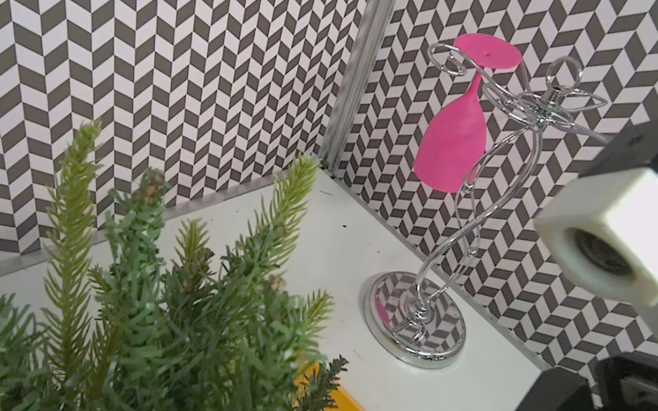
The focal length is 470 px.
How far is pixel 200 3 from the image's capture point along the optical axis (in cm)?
51.3

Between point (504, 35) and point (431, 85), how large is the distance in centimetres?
11.9

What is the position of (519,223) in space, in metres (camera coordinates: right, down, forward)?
(0.262, 0.023, 0.717)

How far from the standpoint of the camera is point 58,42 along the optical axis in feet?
1.39

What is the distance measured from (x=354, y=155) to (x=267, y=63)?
27.1 cm

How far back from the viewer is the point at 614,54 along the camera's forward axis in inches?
23.35

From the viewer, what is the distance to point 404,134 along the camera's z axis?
788mm

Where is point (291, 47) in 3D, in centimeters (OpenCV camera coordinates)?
(-5.4, -20.9, 66.0)

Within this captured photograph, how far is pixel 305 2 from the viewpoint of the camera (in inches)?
24.72

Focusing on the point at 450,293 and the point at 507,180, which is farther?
the point at 450,293

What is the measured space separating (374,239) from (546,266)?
23.9 centimetres

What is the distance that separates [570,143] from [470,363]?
29.4 cm

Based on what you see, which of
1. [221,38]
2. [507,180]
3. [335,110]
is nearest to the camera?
[221,38]

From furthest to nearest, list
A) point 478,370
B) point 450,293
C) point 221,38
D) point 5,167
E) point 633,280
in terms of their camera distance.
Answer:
point 450,293 → point 478,370 → point 221,38 → point 5,167 → point 633,280

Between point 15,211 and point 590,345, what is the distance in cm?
75.4

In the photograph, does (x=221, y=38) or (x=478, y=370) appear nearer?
(x=221, y=38)

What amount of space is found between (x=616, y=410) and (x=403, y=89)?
621mm

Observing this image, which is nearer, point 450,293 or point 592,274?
point 592,274

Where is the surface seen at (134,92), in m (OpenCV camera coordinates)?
(-0.227, -0.123, 0.519)

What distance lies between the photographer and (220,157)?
2.266ft

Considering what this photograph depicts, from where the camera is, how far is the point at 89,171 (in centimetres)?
14.6

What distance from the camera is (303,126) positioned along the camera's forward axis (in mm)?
792

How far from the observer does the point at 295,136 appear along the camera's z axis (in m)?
0.79
